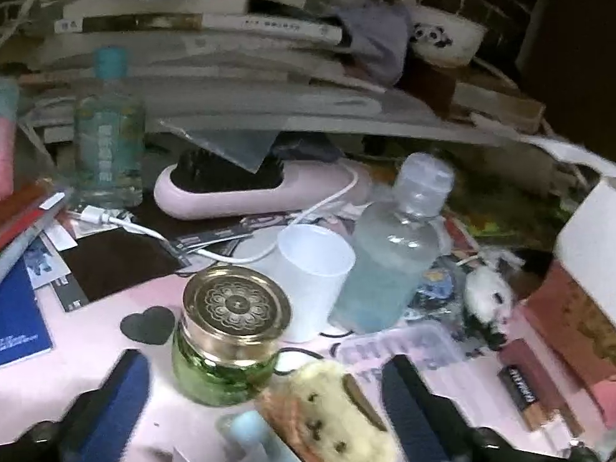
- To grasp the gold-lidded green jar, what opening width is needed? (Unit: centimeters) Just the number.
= 3.9
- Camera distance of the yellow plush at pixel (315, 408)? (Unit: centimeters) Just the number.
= 14.8
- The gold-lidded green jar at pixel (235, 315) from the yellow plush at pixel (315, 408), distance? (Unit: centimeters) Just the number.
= 5.1
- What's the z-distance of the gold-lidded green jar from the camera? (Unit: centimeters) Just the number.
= 14.6
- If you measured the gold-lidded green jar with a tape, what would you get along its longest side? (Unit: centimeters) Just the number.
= 6.1
